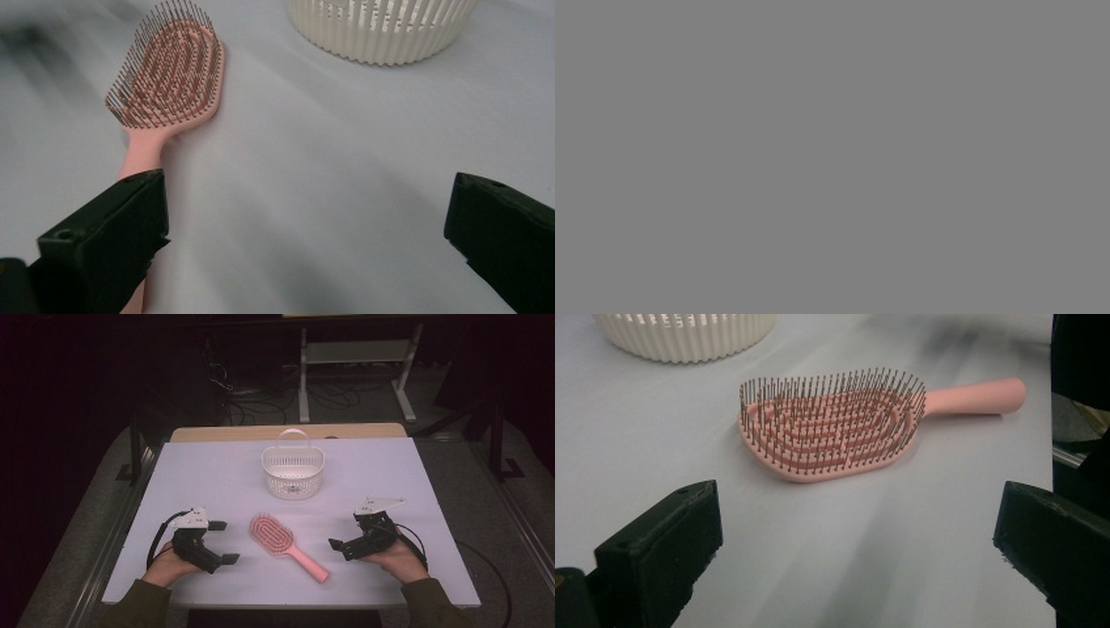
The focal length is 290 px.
Of the brush at x=167, y=72 and the basket at x=383, y=25, the one nearer the lens is the basket.
Of the spot at x=176, y=120 and the spot at x=537, y=13, the one nearer the lens is the spot at x=176, y=120.
Of the spot at x=222, y=71 and the spot at x=509, y=274, the one nearer the lens is the spot at x=509, y=274.
Of the spot at x=193, y=54 and the spot at x=400, y=116, the one nearer the lens is the spot at x=400, y=116.
The photo places the spot at x=46, y=191 at a depth of 18.3 centimeters.
